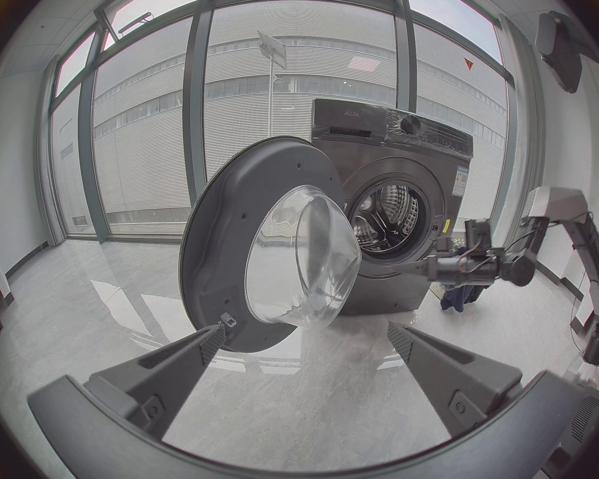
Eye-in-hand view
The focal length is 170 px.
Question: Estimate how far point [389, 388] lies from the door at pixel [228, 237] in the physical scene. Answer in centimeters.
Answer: Approximately 70.0cm.

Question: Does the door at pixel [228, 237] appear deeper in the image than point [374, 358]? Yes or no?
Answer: No.

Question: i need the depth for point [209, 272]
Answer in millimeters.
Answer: Approximately 198mm.

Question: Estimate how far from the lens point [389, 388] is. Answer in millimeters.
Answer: Approximately 445mm.

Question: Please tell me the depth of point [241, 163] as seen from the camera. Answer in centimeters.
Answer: Approximately 20.0cm.

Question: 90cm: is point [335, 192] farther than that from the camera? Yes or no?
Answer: No.

